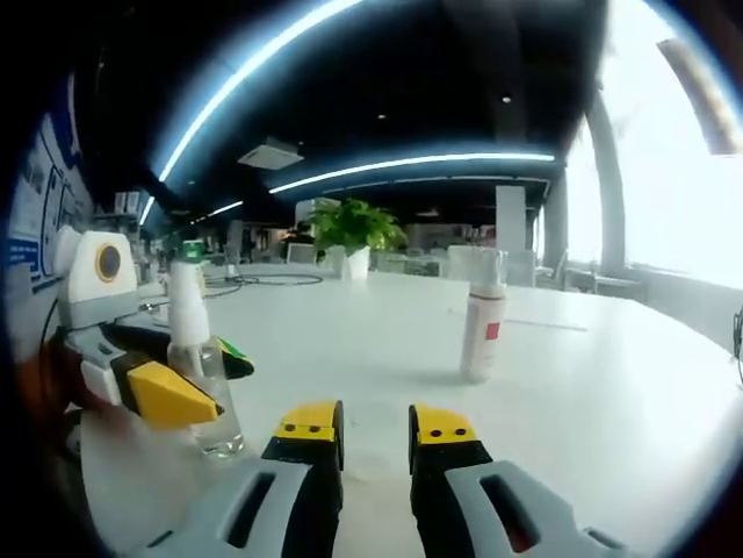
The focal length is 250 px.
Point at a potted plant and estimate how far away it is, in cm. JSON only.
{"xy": [352, 227], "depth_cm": 84.4}
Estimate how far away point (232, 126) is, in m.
2.362
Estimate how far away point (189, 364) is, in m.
0.088
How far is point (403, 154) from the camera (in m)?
3.431
